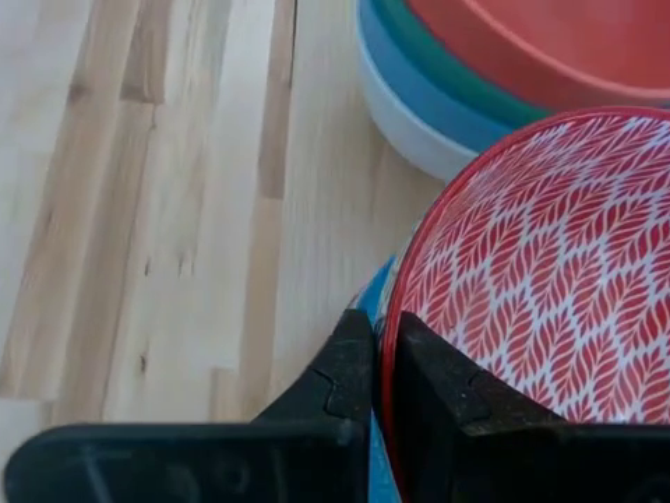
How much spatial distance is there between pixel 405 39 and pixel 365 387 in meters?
0.163

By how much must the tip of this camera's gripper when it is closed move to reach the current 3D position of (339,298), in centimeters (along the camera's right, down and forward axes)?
(-0.7, 2.2, 29.2)

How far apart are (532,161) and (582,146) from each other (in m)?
0.015

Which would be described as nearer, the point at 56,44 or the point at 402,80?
the point at 402,80

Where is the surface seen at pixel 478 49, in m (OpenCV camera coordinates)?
(0.052, -0.073, 0.162)

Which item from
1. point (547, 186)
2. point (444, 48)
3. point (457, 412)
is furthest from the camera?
point (444, 48)

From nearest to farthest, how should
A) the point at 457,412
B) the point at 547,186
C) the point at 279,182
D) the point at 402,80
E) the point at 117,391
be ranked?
the point at 457,412 < the point at 547,186 < the point at 402,80 < the point at 117,391 < the point at 279,182

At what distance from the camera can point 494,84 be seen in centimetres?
16.9

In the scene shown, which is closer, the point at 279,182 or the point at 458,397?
the point at 458,397

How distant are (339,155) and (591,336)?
1.088ft

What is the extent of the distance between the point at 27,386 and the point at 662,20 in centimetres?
45.1

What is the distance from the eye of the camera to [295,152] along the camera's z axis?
437mm

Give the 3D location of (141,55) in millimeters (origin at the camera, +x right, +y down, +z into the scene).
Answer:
(-188, -191, 439)

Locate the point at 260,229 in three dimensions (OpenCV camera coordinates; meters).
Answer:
(-0.067, -0.019, 0.406)

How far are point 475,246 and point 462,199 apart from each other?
0.023 m

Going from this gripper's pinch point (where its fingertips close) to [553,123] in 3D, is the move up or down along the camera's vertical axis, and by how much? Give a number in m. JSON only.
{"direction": "up", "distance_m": 0.051}

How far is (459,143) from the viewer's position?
0.672 feet

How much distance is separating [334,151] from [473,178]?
34.3 cm

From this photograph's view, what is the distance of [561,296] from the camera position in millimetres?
146

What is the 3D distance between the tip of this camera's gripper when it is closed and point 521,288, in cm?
5.9

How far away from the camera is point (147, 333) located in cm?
36.2

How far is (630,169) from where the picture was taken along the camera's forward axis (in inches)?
5.14

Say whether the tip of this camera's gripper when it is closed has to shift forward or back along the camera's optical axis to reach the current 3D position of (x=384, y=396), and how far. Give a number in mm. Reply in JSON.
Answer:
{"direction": "back", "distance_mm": 19}

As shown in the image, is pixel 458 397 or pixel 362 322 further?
pixel 362 322

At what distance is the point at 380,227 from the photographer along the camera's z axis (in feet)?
1.409

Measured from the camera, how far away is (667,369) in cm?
14.3

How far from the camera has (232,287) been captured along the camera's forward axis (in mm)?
387
